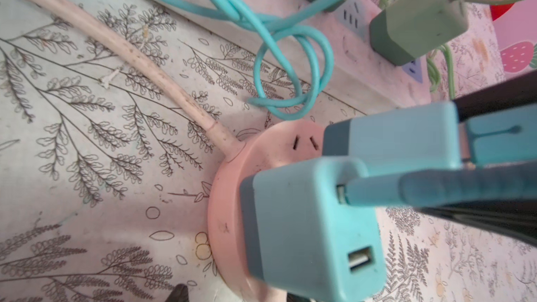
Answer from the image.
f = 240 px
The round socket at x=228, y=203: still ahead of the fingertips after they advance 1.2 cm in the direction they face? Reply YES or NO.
YES
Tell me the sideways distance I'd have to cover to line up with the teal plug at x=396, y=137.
Right by 6 cm
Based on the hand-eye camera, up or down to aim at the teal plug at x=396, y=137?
Up
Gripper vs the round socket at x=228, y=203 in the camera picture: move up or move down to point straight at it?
Up
